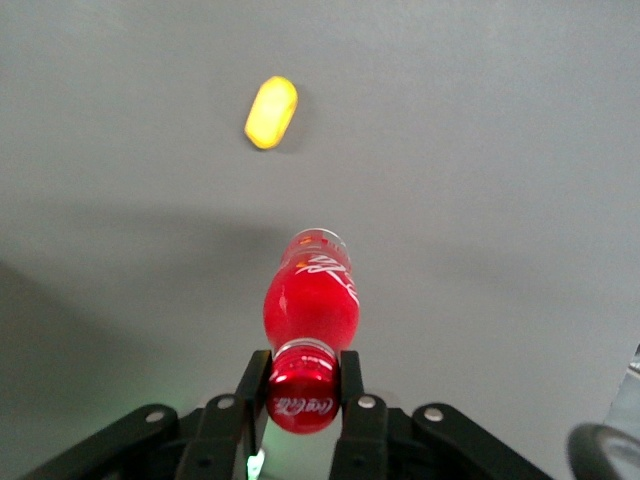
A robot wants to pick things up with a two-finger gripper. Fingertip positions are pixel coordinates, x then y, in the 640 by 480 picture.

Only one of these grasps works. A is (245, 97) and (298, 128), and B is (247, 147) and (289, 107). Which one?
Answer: A

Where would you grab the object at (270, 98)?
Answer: [[247, 101], [296, 125]]

